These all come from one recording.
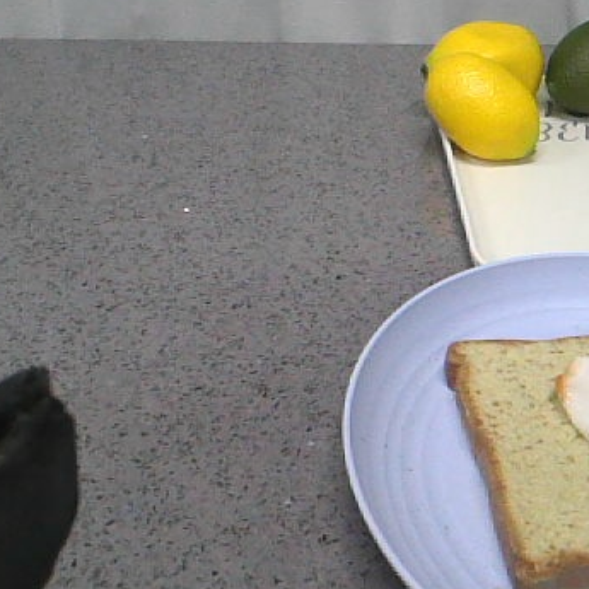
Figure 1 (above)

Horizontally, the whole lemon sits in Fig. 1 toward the right.
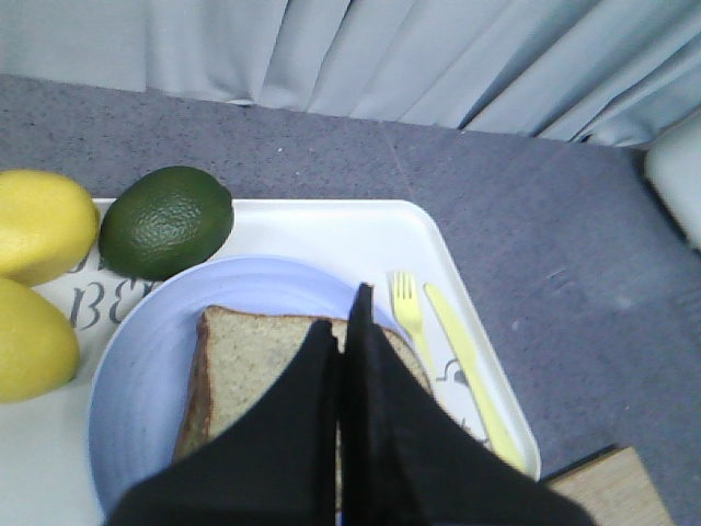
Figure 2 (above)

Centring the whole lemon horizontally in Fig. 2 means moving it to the right.
